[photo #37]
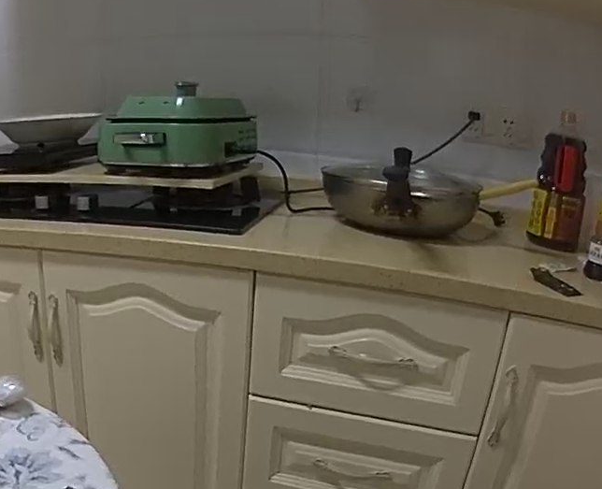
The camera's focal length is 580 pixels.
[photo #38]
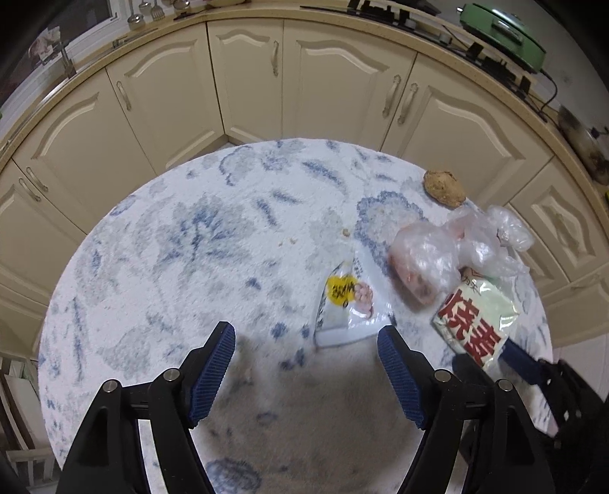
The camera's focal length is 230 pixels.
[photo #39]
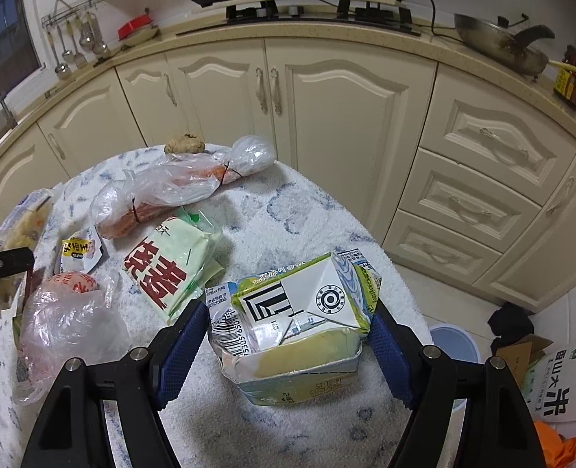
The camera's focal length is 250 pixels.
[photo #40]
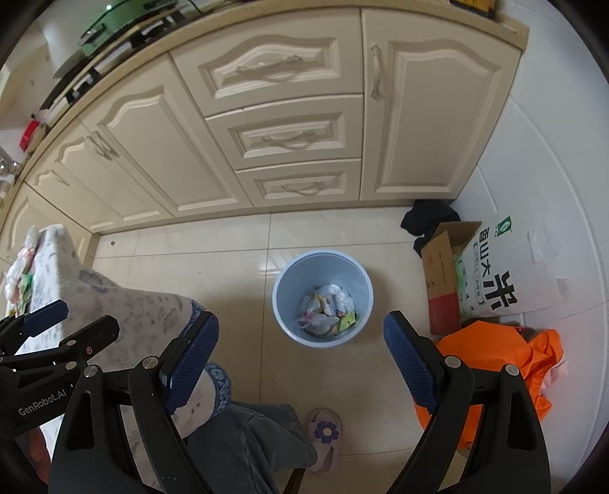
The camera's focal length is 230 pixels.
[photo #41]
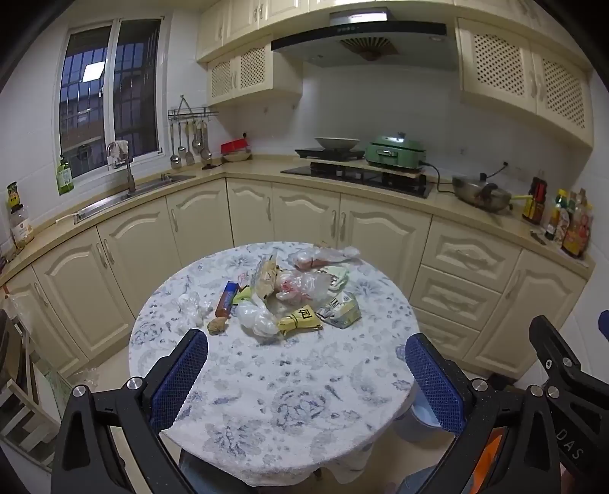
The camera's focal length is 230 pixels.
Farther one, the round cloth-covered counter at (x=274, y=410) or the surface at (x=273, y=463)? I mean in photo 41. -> The round cloth-covered counter at (x=274, y=410) is deeper.
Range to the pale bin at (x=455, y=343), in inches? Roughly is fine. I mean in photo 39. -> It's about 21 inches away.
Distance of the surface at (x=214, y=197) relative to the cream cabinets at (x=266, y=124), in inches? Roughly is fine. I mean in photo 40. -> Roughly 15 inches in a straight line.
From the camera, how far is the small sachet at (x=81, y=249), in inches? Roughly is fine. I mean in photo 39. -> Estimated at 7 inches.
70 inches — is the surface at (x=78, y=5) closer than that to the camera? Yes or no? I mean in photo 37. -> Yes.
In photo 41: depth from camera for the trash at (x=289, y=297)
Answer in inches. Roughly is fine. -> Estimated at 19 inches.
